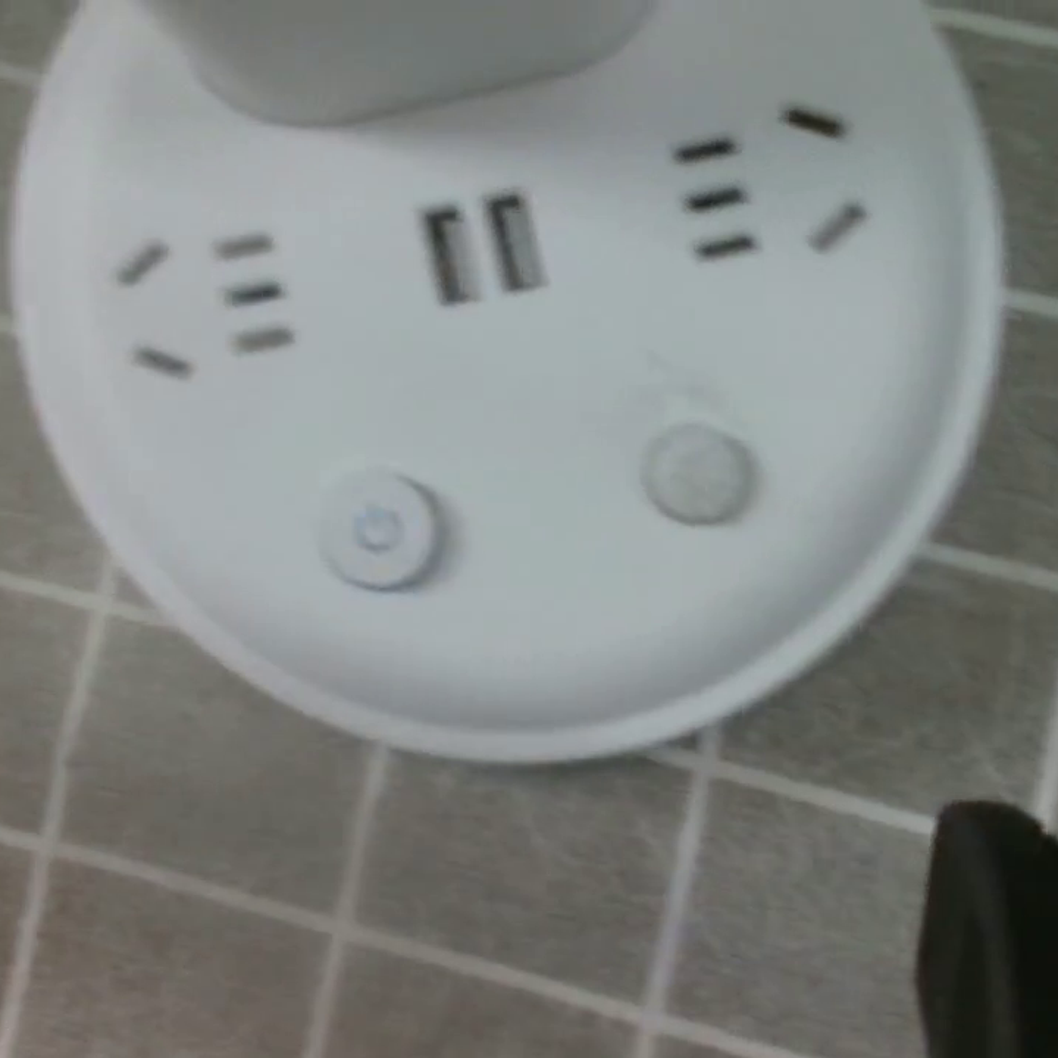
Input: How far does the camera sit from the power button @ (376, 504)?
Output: 17 cm.
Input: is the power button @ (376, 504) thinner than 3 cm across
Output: Yep.
